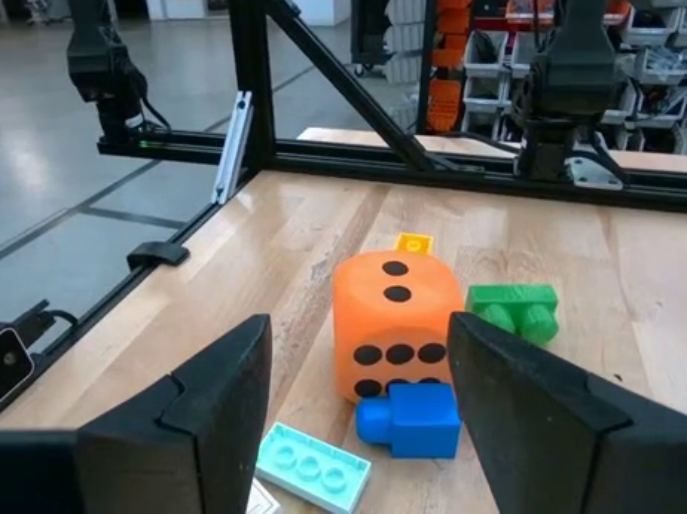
Quick one, camera's view: which side of the green block near x=515, y=306 is closer to the gripper, right or left?
left

In a mirror-image copy of the picture, is the green block near x=515, y=306 farther left than the blue block near x=409, y=422?
yes

